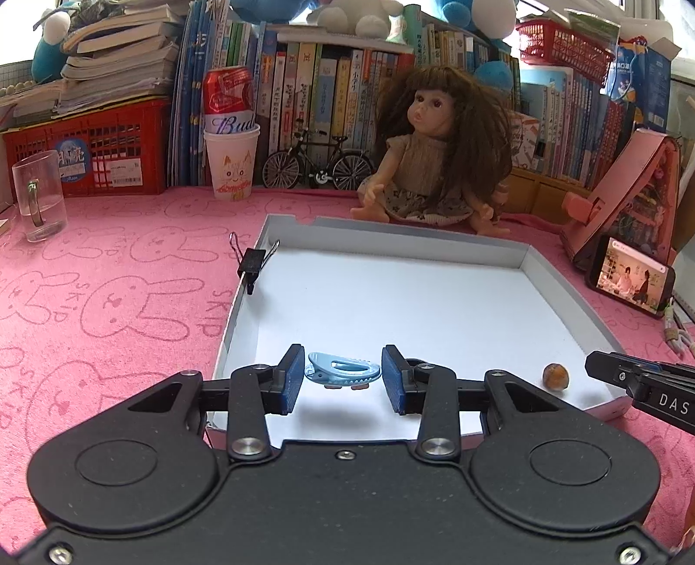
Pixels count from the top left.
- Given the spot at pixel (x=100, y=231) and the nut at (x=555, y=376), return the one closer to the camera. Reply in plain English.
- The nut at (x=555, y=376) sits closer.
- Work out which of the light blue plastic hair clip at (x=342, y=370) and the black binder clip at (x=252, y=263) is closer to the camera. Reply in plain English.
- The nearer one is the light blue plastic hair clip.
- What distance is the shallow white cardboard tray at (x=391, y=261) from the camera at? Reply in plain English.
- Depth: 32.7 centimetres.
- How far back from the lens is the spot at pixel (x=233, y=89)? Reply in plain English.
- Close to 33.5 centimetres.
